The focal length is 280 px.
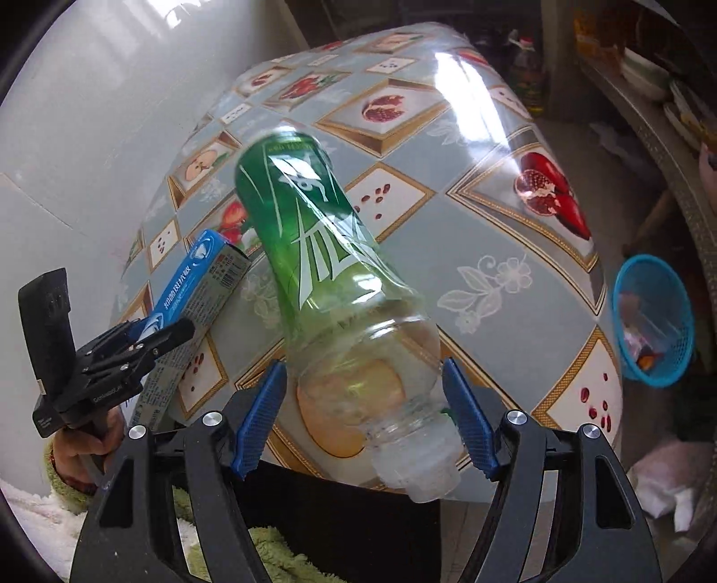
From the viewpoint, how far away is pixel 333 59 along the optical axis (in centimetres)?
38.7

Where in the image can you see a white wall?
(90, 112)

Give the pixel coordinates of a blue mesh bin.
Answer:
[652, 321]

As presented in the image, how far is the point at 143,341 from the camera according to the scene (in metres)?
0.151

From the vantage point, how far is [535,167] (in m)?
0.167

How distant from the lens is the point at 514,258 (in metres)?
0.149

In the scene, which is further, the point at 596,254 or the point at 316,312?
the point at 596,254

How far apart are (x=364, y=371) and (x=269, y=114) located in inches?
16.52

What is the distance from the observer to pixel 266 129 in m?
0.319

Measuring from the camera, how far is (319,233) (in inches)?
4.89

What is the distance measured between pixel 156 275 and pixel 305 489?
0.978 feet

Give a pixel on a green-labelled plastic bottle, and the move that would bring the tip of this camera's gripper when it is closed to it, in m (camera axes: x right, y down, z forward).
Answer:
(313, 242), offset (-0.025, -0.061, -0.006)

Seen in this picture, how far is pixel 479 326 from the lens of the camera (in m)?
0.144

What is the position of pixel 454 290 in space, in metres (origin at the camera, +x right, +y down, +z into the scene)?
(0.052, -0.003, 0.157)

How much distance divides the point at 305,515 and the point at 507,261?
0.691 feet

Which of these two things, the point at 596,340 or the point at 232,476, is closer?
the point at 232,476

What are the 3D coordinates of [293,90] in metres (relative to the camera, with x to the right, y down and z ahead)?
(-0.123, -0.346, 0.360)

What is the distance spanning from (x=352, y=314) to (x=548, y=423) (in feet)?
0.379

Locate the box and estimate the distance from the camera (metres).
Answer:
(193, 287), 0.185 metres

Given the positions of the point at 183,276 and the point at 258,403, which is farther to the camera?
the point at 183,276

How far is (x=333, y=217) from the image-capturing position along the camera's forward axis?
5.12 inches
